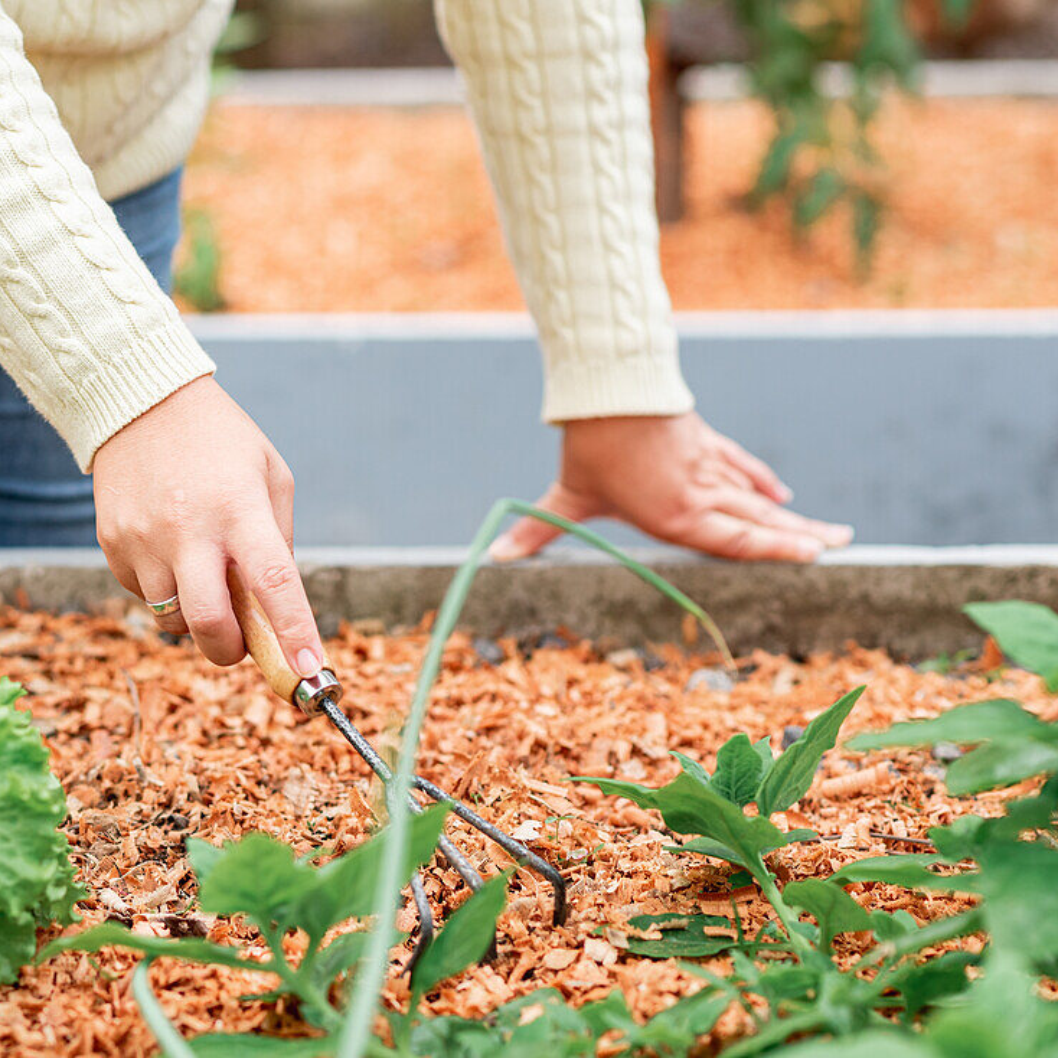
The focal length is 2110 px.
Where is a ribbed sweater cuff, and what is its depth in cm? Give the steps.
Pixel: (130, 388)
Endpoints: (64, 438), (195, 338)
Apparent size = sqrt((195 - 64)**2 + (438 - 338)**2) = 165 px
True size ~ 7.8 cm
Distance = focal length * true size / apparent size = 2110 * 7.8 / 165 = 99.7 cm
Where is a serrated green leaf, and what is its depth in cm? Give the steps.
Pixel: (147, 946)
Endpoints: (45, 944), (267, 967)
Apparent size = sqrt((267 - 45)**2 + (967 - 944)**2) = 223 px
True size ~ 9.5 cm
Distance = focal length * true size / apparent size = 2110 * 9.5 / 223 = 89.9 cm
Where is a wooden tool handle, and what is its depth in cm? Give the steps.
Pixel: (261, 637)
Endpoints: (229, 568), (291, 701)
Apparent size = sqrt((291 - 229)**2 + (701 - 568)**2) = 147 px
True size ~ 7.0 cm
Distance = focal length * true size / apparent size = 2110 * 7.0 / 147 = 100.5 cm
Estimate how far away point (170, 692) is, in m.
1.327
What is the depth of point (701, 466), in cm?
142.1
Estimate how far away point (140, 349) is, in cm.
100.1
